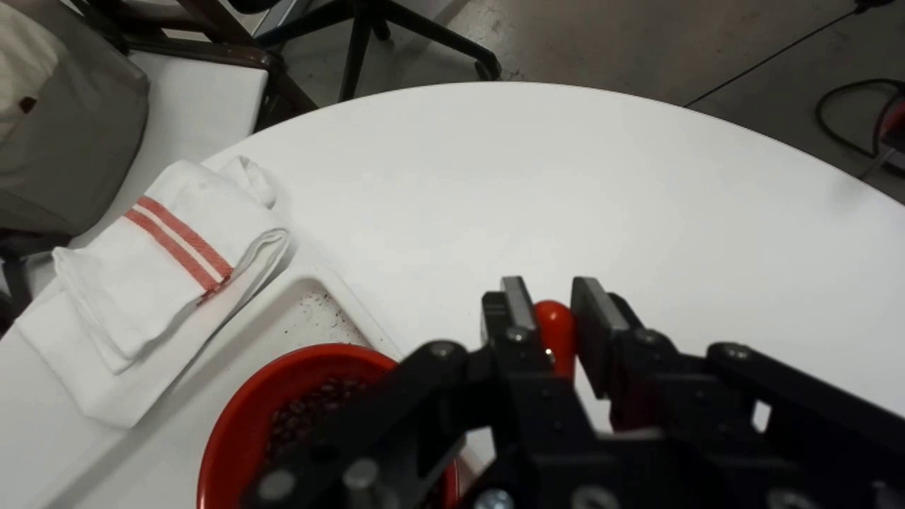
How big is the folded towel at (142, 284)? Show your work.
Real span ≈ 18.9 cm
Endpoints: (57, 376), (238, 184)
Apparent span = √((238 − 57)² + (376 − 184)²) = 264 px
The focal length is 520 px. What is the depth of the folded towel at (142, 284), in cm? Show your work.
Distance = focal length × real span ÷ apparent span = 520 × 18.9 ÷ 264 = 37.2 cm
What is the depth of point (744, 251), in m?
0.359
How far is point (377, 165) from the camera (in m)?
0.444
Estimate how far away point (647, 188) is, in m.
0.388
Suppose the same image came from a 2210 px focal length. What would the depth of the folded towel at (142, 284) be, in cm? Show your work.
Distance = focal length × real span ÷ apparent span = 2210 × 18.9 ÷ 264 = 158.2 cm
